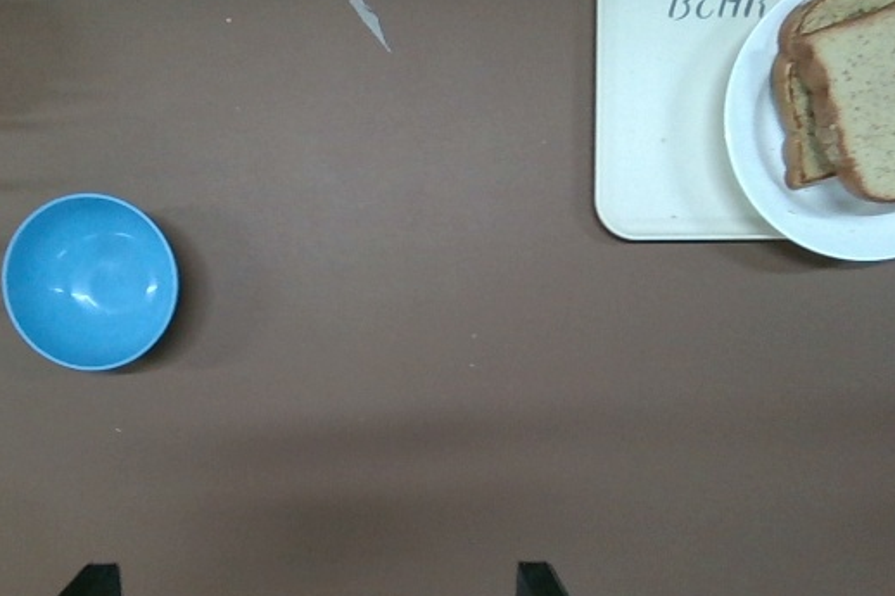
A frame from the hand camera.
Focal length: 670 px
Input: Quick check: width of the blue bowl? Roughly is fine.
Output: 5 inches
Input: I'd like the distance from the camera to the plate at (831, 221).
A. 21 inches
B. 12 inches
Output: A.
Input: I'd like to know the distance between the plate at (831, 221) and the blue bowl at (90, 285).
A. 24 inches
B. 11 inches
Output: A.
Input: What is the depth value of the blue bowl?
A. 10 inches
B. 5 inches
C. 2 inches
D. 21 inches
Output: D.
